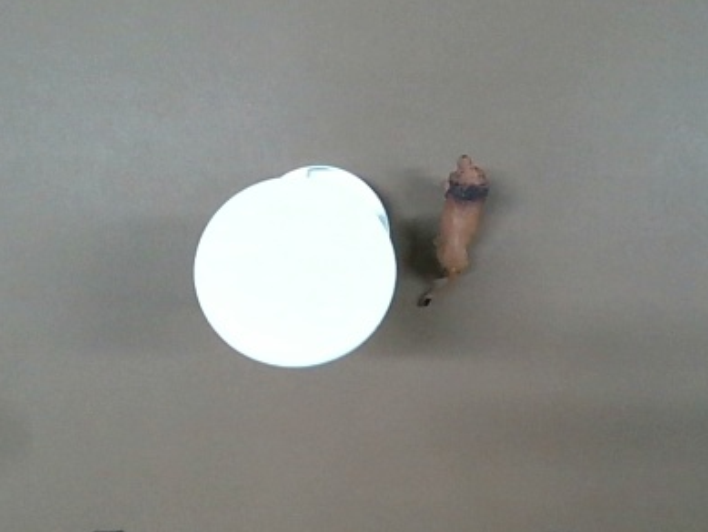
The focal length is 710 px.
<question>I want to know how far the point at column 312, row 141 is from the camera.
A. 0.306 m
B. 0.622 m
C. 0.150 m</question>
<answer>B</answer>
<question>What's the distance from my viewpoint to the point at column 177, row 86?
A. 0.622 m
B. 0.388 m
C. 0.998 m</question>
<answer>A</answer>
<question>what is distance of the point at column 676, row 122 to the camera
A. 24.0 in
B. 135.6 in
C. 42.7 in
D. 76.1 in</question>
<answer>A</answer>
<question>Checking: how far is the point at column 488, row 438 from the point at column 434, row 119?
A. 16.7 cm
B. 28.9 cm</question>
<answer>B</answer>
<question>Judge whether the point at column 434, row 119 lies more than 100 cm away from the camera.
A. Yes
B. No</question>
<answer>B</answer>
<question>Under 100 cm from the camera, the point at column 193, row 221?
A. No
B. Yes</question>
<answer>B</answer>
